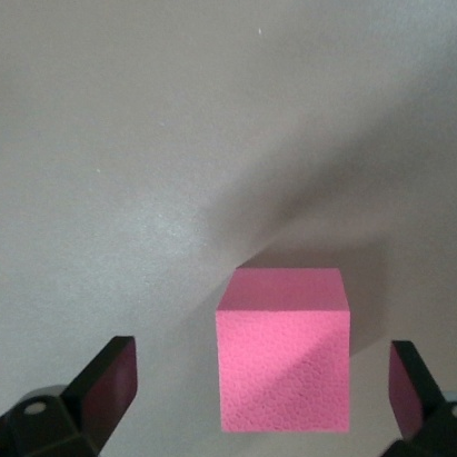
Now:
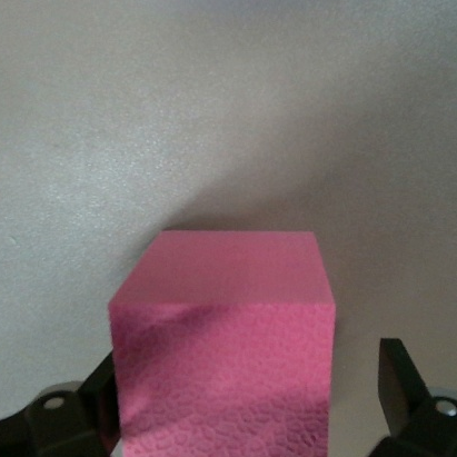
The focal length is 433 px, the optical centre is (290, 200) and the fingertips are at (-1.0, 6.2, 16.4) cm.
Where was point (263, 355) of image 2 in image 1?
[306, 343]
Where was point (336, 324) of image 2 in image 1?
[352, 324]
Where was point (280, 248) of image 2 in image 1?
[316, 278]
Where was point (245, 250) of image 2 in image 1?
[293, 280]
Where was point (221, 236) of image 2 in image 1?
[278, 270]
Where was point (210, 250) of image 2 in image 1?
[273, 279]
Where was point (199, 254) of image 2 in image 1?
[267, 281]
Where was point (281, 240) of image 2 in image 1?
[317, 274]
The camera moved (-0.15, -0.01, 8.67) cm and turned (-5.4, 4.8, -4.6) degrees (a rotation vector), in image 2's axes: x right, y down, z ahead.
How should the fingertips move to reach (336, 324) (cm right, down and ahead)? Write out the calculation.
In image 1: (352, 324)
Lens distortion: small
With the camera's turn undone = (352, 324) rotated by (5.4, -4.8, 4.6) degrees = (306, 283)
Parallax in y = 283 - 324 = -41 px
Pixels from centre = 283 - 200 = 83 px
Depth = (focal length · move down - pixels from centre · move ahead) / parallax = (433 · (-0.01) - 83 · 8.67) / (-41) = (-4.33 - 719.61) / (-41) = -723.94 / (-41) = 17.7 cm
Right of the camera = (x - centre x) · depth / focal length = (336 - 290) · 17.7 / 433 = 1.9 cm
Down from the camera = (y - centre y) · depth / focal length = (324 - 200) · 17.7 / 433 = 5.1 cm
Offset = (right, down, depth) - fingertips = (1.9, 5.1, 17.7) - (-1.0, 6.2, 16.4) = (2.9, -1.1, 1.3) cm
Between the fingers? maybe
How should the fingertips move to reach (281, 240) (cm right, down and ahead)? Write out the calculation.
In image 1: (317, 274)
Lens distortion: small
With the camera's turn undone = (317, 274) rotated by (5.4, -4.8, 4.6) degrees = (276, 233)
Parallax in y = 233 - 240 = -7 px, too small to triangulate
Depth ≈ 16.0 cm
Right of the camera = (x - centre x) · depth / focal length = (281 - 290) · 16.0 / 433 = -0.3 cm
Down from the camera = (y - centre y) · depth / focal length = (240 - 200) · 16.0 / 433 = 1.5 cm
Offset = (right, down, depth) - fingertips = (-0.3, 1.5, 16.0) - (-1.0, 6.2, 16.4) = (0.7, -4.7, -0.4) cm
Between the fingers? no
